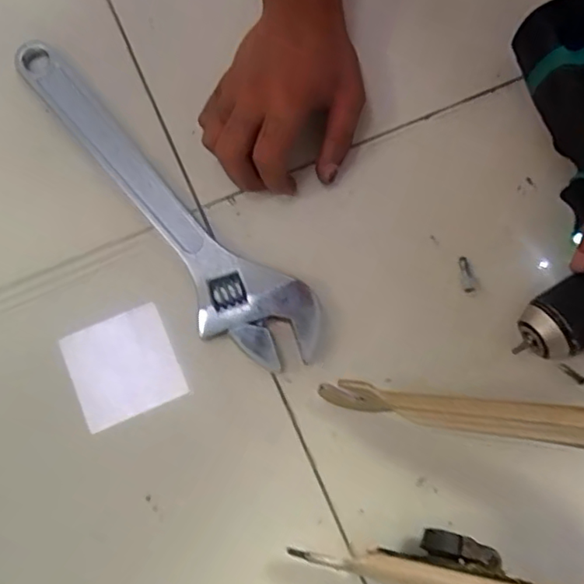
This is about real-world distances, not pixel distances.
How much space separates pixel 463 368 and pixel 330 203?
140 mm

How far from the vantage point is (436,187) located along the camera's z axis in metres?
0.409

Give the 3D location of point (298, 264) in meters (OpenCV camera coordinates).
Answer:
(0.004, -0.018, 0.384)

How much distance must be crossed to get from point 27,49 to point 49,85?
0.031 meters

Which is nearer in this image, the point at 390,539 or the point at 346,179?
the point at 390,539

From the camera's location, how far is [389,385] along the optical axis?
14.67 inches

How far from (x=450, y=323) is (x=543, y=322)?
0.183 feet

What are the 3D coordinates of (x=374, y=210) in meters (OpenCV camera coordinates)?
(0.057, -0.056, 0.401)

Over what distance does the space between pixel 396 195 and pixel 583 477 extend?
219mm

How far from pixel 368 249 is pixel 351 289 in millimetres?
32

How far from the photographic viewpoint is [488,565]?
304mm

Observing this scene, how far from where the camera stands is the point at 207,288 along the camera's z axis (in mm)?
370

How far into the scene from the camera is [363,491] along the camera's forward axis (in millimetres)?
356

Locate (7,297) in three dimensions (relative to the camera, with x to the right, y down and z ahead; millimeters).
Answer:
(-187, 4, 380)

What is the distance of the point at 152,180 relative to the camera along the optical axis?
0.391 meters

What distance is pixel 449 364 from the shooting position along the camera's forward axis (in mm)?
372

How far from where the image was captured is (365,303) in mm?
383

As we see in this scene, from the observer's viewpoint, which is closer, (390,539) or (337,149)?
(390,539)

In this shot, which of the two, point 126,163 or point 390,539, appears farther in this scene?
point 126,163

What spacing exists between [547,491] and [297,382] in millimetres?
170

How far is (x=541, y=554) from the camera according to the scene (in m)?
0.348
